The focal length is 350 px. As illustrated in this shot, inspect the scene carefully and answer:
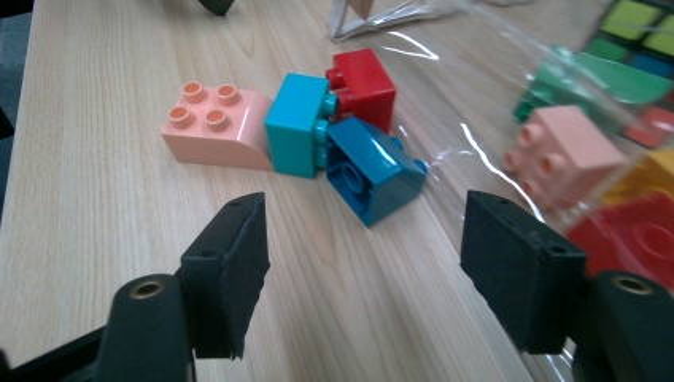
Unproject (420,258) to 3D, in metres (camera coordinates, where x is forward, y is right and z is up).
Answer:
(0.137, 0.033, -0.027)

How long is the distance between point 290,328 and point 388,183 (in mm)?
62

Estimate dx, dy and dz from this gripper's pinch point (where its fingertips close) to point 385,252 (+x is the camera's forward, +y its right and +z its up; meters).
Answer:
(0.026, 0.011, -0.018)

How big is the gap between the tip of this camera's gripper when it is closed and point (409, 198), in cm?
4.0

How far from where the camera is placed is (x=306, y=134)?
0.435ft

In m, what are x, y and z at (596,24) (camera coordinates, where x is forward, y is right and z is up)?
(0.151, 0.115, 0.073)

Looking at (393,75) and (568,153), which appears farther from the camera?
(393,75)

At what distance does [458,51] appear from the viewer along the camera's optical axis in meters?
0.211

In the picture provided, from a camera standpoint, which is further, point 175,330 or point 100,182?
point 100,182

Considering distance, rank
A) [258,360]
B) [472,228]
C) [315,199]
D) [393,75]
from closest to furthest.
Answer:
[472,228], [258,360], [315,199], [393,75]

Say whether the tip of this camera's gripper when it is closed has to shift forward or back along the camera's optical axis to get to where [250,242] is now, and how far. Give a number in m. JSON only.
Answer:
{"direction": "back", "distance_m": 0.032}

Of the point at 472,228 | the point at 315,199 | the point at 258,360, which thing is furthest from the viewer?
the point at 315,199

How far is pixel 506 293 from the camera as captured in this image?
7.8 centimetres

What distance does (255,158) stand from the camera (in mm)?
153

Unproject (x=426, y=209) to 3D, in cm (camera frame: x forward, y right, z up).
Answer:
(14.9, 3.9, -0.8)

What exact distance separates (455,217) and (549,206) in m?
0.038

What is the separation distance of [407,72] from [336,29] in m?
0.053

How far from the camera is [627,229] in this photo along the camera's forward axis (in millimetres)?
119

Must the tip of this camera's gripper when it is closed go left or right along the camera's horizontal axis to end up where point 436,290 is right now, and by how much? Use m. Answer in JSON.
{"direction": "right", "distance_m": 0.029}

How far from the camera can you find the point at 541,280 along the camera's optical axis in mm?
67

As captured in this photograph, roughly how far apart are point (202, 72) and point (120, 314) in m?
0.173

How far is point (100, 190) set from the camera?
154 millimetres

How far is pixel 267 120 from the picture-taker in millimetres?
134

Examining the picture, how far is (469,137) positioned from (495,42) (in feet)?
0.285

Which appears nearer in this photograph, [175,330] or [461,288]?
[175,330]

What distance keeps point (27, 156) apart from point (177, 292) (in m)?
0.161

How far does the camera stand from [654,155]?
12.7 cm
